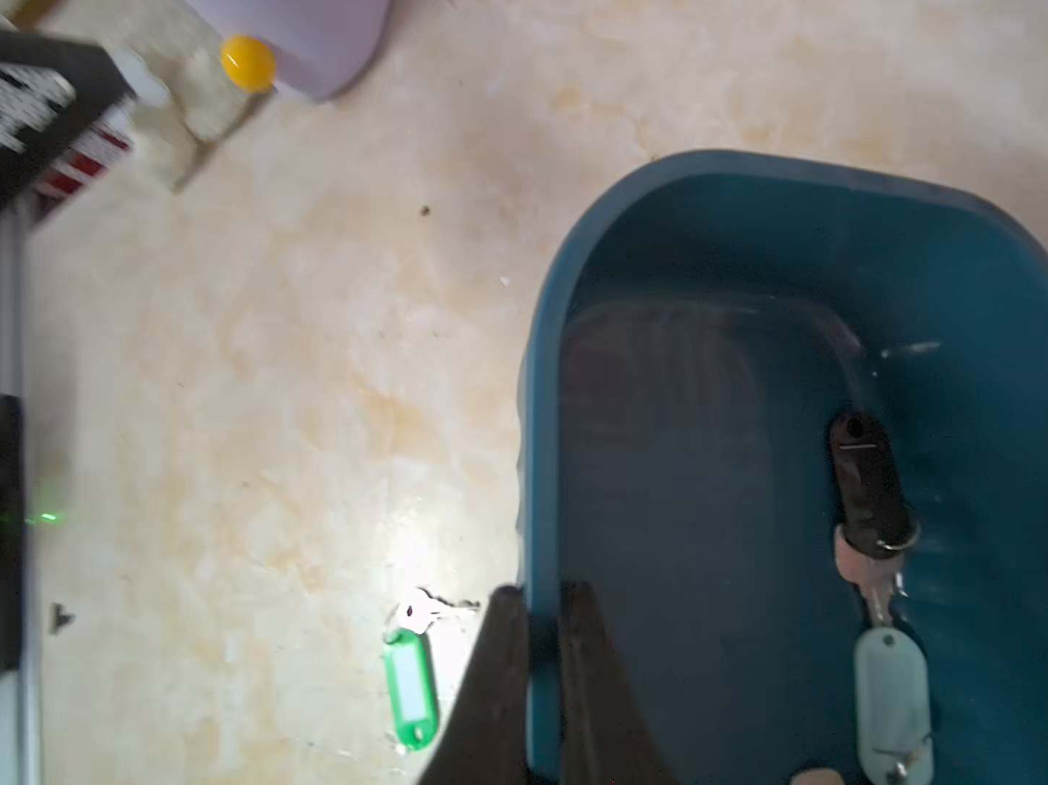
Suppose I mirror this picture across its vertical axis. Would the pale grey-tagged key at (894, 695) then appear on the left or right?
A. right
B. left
B

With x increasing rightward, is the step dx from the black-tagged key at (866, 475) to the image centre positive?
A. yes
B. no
B

